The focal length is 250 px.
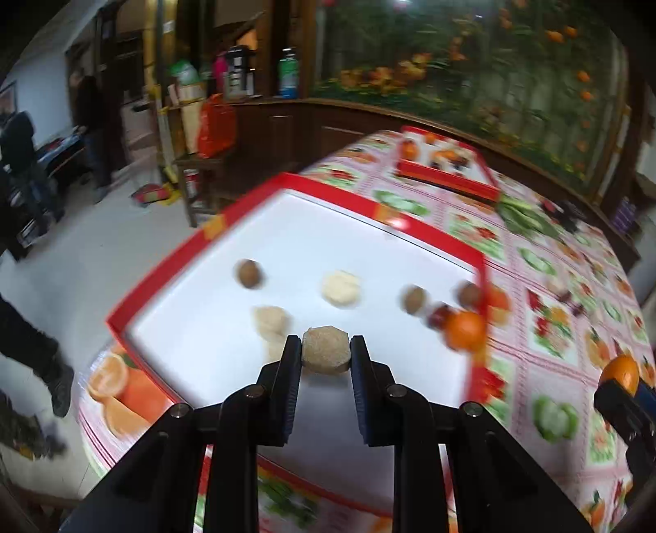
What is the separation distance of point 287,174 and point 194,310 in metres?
0.196

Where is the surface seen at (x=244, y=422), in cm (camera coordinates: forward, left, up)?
(6.3, 2.4, -4.3)

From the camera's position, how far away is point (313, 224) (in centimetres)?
26.9

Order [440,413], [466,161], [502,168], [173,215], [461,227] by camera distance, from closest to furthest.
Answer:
[440,413], [461,227], [466,161], [502,168], [173,215]

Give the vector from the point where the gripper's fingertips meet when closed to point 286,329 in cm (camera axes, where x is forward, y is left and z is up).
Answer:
(4.9, 2.8, -0.3)

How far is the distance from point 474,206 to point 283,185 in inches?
12.55

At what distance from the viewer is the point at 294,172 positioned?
1.149 meters

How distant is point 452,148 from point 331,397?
60.2 centimetres

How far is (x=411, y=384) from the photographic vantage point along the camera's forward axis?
0.524 ft

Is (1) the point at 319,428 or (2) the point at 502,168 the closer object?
(1) the point at 319,428

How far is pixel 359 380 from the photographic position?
0.086m

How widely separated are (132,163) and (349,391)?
372.5 cm

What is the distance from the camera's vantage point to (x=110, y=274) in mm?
1154

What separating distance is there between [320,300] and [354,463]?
0.125 meters

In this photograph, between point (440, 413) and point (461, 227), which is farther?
point (461, 227)

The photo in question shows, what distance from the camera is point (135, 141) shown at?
272.7 centimetres

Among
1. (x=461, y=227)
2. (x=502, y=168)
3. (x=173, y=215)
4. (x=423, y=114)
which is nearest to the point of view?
(x=461, y=227)

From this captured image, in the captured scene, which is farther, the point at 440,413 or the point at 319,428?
the point at 319,428

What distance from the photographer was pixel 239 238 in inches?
9.55

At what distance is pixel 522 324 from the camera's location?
8.22 inches

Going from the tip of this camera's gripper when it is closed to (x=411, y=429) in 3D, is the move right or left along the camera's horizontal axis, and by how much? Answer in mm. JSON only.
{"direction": "right", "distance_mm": 25}

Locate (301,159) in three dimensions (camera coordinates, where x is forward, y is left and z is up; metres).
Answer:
(1.395, 0.139, 0.704)

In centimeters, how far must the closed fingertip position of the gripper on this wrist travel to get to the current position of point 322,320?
5.9

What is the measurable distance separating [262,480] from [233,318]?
0.119 metres

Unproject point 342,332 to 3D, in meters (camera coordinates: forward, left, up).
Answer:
(0.121, -0.008, -0.027)

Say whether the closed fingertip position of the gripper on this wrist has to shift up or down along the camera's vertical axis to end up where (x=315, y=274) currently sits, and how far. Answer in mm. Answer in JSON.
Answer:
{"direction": "up", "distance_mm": 37}

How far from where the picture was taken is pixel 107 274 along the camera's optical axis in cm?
114.6
